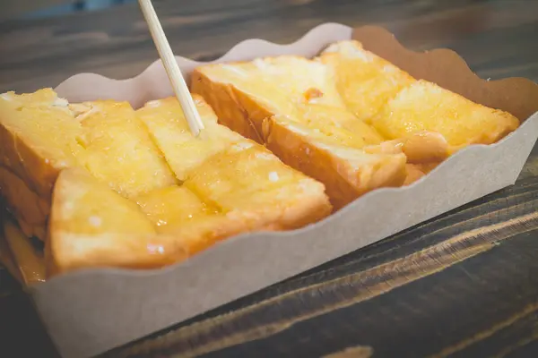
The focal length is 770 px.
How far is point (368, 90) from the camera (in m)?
0.33
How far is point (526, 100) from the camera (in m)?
0.30
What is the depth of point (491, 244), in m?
0.27
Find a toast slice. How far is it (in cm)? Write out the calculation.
Pixel: (301, 123)
Edges: (204, 65), (398, 185)
Size in pixels = √((398 - 204)² + (185 - 65)²) = 228 px
Real size ≈ 9.0 cm
Distance from the camera = focal length · real size / size in pixels = 770 · 9.0 / 228 = 30.4 cm
